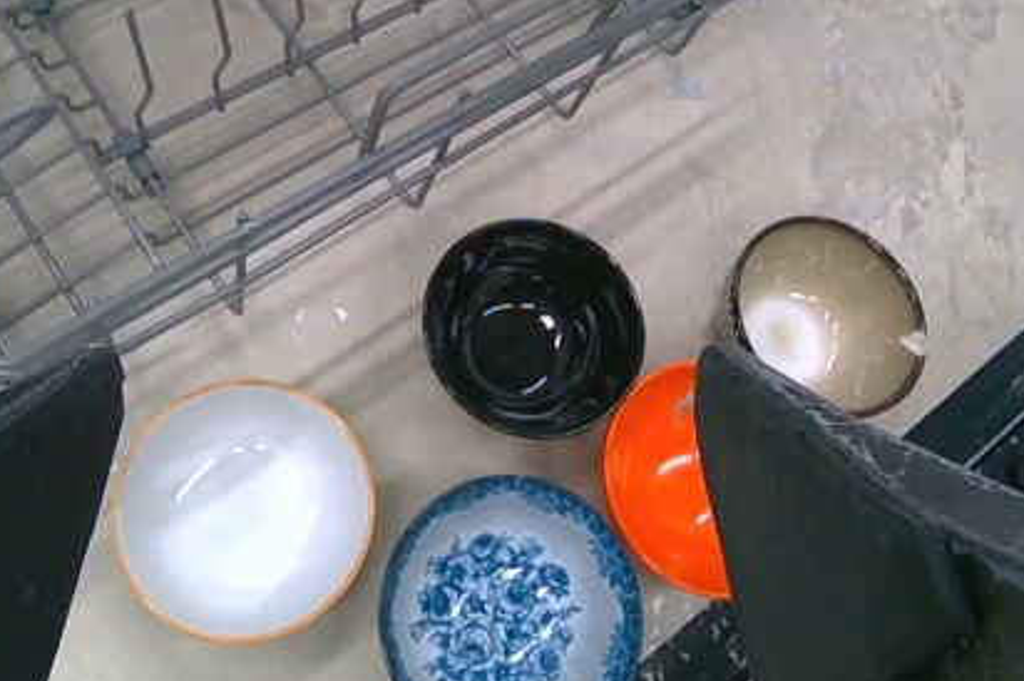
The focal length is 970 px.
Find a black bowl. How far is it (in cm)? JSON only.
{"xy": [533, 314], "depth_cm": 52.4}
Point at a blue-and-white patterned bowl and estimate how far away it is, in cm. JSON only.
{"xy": [510, 592], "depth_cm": 46.9}
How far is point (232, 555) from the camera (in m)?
0.45
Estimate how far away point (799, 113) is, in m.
0.64
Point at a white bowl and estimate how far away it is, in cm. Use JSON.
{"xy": [244, 493], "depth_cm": 46.1}
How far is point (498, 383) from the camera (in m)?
0.51
